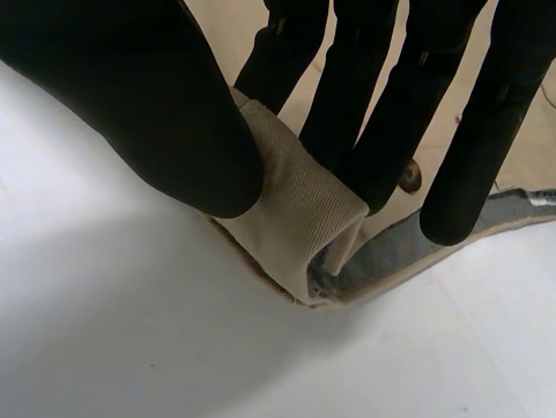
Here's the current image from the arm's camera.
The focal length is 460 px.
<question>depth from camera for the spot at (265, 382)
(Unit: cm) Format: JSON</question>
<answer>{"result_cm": 15.4}</answer>
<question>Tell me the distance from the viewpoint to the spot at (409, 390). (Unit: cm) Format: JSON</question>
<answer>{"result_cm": 17.6}</answer>
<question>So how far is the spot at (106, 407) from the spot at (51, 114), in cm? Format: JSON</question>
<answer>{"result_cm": 10.9}</answer>
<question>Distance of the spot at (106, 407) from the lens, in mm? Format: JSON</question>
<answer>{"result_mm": 131}</answer>
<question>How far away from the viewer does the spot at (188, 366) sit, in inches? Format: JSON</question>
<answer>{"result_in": 5.8}</answer>
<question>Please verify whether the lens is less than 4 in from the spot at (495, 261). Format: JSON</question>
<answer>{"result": false}</answer>
